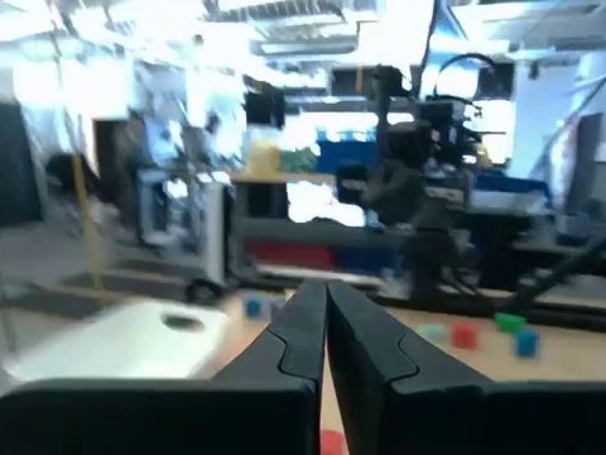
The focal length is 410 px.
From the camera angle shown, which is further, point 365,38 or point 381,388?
point 365,38

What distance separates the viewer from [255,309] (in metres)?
0.69

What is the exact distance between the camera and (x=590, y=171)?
9.002 feet

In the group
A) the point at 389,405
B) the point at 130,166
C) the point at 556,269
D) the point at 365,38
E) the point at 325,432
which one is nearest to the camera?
the point at 389,405

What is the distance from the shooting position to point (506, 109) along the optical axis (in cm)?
322.5

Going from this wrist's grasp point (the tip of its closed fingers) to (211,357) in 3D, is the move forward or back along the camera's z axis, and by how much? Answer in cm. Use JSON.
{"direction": "forward", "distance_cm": 33.0}

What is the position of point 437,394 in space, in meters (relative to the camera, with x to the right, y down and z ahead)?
(0.017, 0.021, 0.051)

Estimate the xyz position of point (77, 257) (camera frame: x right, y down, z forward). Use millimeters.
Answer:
(-2281, 299, 4041)

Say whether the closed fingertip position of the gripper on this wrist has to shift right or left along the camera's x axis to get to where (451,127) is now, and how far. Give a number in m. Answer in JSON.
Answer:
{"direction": "right", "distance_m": 0.196}

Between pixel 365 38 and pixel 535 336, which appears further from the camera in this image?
pixel 365 38

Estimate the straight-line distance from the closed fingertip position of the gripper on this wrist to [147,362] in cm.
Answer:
47.1

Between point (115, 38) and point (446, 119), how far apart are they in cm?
428.9

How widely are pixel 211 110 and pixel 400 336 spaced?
4273 mm

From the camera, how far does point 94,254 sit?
161.71 inches

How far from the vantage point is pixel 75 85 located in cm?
393.8

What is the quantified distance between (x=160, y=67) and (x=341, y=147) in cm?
260.4

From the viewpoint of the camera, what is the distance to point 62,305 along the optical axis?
290.3 centimetres

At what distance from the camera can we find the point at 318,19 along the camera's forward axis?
370.2 centimetres

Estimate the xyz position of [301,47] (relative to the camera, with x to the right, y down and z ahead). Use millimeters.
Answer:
(-20, -1666, 3796)

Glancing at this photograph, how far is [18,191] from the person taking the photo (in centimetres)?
395.8

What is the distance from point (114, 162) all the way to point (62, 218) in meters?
0.80

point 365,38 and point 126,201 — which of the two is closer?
point 365,38

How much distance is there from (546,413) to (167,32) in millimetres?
4574

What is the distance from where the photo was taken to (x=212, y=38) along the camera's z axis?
12.971ft

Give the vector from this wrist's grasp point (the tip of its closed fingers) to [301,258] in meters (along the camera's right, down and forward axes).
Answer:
(-0.020, 0.170, 2.416)

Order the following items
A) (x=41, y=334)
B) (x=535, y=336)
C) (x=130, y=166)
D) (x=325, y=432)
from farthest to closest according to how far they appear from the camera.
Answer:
(x=130, y=166)
(x=41, y=334)
(x=535, y=336)
(x=325, y=432)

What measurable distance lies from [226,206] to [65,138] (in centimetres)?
242.4
